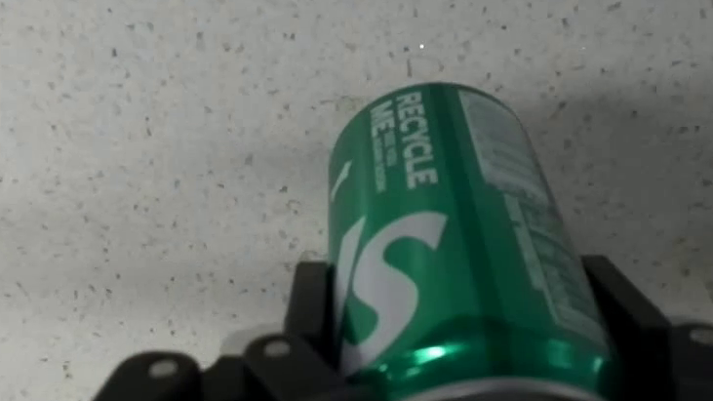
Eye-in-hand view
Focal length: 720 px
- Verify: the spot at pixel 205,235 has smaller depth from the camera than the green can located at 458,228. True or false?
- False.
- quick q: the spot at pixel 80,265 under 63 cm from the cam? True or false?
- True.
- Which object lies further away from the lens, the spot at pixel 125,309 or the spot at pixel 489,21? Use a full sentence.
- Between the spot at pixel 125,309 and the spot at pixel 489,21, the one lying at greater depth is the spot at pixel 125,309.
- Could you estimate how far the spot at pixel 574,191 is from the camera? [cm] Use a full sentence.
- The spot at pixel 574,191 is at a depth of 24.7 cm.
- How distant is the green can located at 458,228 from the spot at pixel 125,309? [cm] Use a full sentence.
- The spot at pixel 125,309 and the green can located at 458,228 sit about 17.9 cm from each other.
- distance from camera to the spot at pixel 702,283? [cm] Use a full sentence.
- The camera sees the spot at pixel 702,283 at a depth of 25.8 cm.
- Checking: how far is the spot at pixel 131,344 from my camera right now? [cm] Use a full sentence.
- The spot at pixel 131,344 lies at roughly 27.9 cm from the camera.
